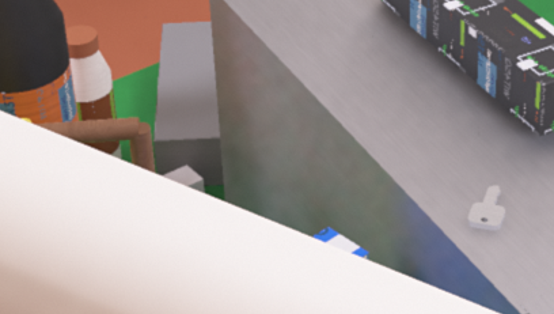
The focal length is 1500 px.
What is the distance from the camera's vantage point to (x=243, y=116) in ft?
3.56

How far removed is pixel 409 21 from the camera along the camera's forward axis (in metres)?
1.01

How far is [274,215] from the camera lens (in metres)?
1.08

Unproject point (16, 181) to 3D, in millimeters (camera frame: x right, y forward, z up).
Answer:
(-82, 475, -8)

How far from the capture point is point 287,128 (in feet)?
3.31

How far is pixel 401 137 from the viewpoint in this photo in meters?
0.91

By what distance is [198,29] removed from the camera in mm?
1336

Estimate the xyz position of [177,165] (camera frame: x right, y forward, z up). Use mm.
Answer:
(-81, 1213, -7)

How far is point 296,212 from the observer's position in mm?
1041

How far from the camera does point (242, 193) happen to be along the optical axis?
1.14 m

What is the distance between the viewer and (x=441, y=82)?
954mm

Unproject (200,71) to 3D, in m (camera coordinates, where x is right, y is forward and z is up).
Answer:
(-0.065, 1.279, 0.073)
